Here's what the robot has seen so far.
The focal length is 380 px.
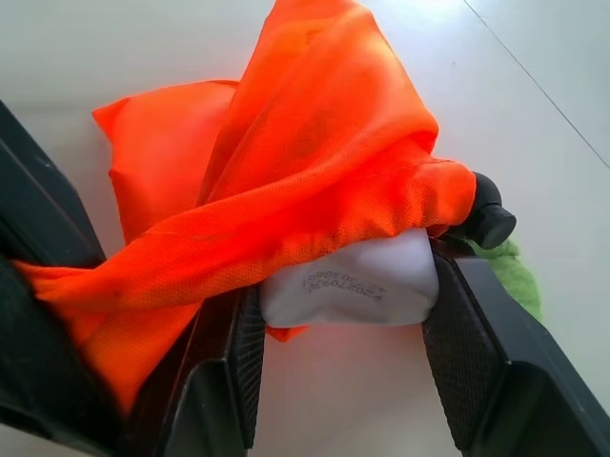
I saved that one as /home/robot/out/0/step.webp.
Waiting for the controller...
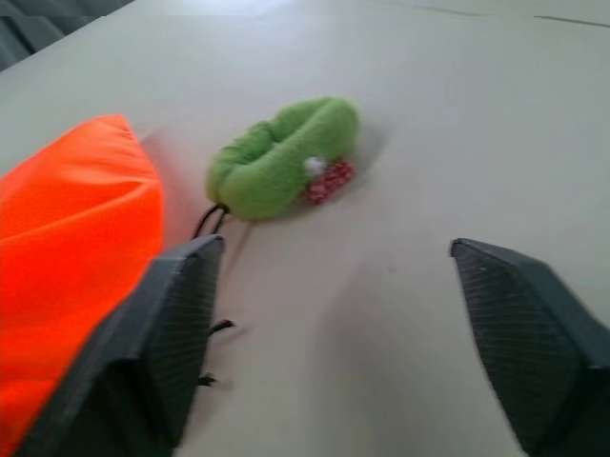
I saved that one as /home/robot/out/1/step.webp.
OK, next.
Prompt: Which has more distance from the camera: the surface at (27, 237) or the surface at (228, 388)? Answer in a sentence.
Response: The farther one is the surface at (27, 237).

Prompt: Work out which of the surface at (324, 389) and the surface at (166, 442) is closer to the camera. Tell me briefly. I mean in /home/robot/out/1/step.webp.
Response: The surface at (166, 442).

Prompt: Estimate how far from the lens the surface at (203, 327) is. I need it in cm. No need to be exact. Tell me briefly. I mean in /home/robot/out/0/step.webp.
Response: Roughly 6 centimeters from the viewpoint.

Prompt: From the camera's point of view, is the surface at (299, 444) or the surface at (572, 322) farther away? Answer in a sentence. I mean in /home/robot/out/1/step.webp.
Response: The surface at (299, 444) is farther.

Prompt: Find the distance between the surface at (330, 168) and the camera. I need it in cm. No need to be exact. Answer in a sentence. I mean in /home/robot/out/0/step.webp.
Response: That's 7 centimeters.

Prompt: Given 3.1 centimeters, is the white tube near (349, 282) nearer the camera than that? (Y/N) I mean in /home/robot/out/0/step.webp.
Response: N.

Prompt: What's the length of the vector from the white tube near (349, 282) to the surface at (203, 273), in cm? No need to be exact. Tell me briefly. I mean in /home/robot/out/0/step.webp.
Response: Best guess: 3 centimeters.

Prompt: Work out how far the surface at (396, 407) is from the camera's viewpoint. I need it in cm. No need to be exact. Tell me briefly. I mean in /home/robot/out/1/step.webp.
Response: Somewhere near 10 centimeters.

